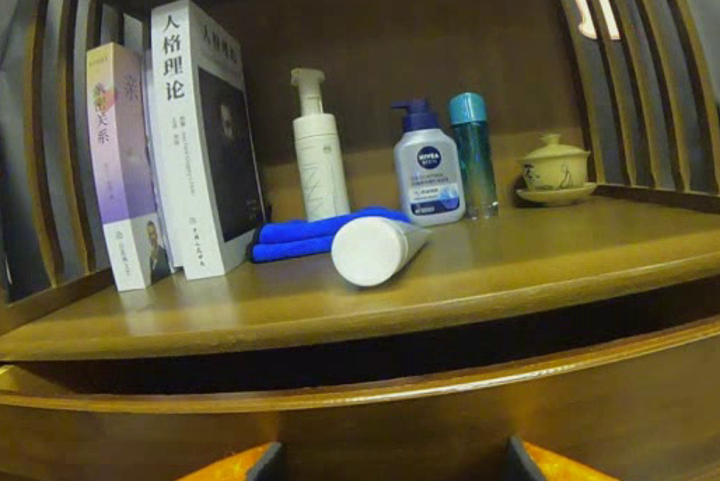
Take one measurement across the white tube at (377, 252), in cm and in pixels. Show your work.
Actual size: about 4.2 cm
Opposite edges: (332, 243), (409, 260)
Size in pixels = sqrt((409 - 332)^2 + (260 - 243)^2) = 79 px
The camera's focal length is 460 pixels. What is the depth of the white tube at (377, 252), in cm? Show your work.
Depth = focal length * actual size / size in pixels = 460 * 4.2 / 79 = 24.5 cm
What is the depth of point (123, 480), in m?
0.143
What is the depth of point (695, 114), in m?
0.313
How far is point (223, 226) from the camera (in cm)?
34.5
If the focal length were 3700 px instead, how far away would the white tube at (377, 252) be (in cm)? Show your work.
Depth = focal length * actual size / size in pixels = 3700 * 4.2 / 79 = 196.7 cm
